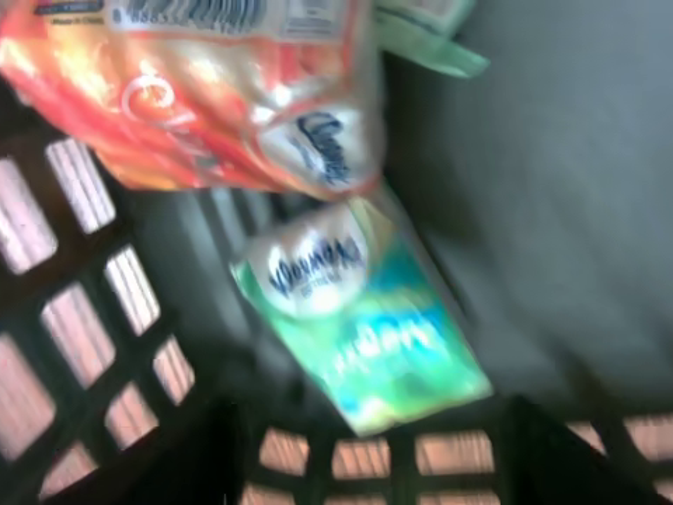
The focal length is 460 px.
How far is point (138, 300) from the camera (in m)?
0.142
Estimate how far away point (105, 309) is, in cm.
13.1
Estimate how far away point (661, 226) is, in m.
0.140
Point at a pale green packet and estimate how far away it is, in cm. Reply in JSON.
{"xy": [335, 275], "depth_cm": 12.8}
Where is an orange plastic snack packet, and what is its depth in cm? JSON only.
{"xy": [215, 91], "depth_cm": 8.9}
